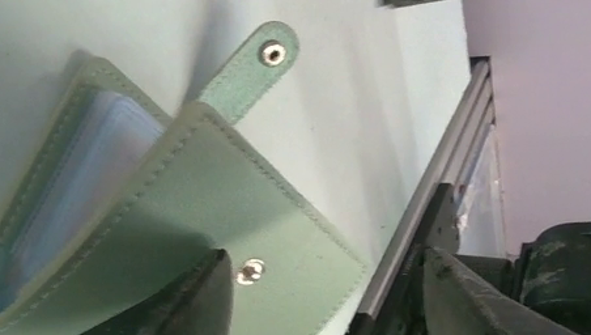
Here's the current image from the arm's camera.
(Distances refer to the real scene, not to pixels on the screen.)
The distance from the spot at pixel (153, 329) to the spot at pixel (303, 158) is 18 centimetres.
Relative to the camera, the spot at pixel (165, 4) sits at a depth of 19 centimetres.
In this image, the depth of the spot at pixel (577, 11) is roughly 55 centimetres.
